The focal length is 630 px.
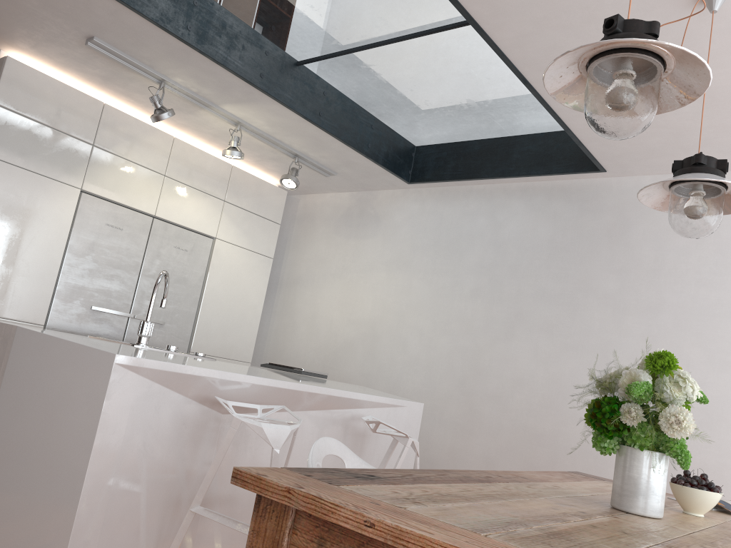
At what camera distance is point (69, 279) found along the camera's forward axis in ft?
13.6

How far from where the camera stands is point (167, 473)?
8.57 ft

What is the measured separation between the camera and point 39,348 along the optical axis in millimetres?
2475

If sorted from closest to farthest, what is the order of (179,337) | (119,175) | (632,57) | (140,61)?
(632,57)
(140,61)
(119,175)
(179,337)

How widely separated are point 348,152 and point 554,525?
359cm

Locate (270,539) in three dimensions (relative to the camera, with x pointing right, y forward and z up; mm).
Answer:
(-180, 1193, -500)

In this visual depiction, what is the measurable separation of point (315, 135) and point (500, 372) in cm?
203

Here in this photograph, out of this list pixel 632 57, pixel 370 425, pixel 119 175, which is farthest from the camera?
pixel 119 175

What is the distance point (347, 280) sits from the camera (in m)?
5.26

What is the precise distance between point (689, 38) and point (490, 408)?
2.53 m

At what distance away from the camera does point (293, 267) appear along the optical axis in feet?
18.7

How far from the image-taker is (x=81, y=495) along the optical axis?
7.42 ft

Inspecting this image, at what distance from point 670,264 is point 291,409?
2.36 m

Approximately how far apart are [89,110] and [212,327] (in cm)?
183

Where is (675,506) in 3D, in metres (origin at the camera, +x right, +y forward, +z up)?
(1.00, 2.04, -0.75)

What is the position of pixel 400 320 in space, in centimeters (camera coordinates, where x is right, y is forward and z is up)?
(27, 483, -36)

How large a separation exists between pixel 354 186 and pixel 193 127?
140 centimetres

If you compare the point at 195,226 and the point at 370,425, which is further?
the point at 195,226

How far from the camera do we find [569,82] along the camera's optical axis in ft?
5.25

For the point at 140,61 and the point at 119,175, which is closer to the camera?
the point at 140,61

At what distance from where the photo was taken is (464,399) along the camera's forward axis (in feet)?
14.3

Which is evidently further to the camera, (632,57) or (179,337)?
(179,337)

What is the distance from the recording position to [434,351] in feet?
15.0
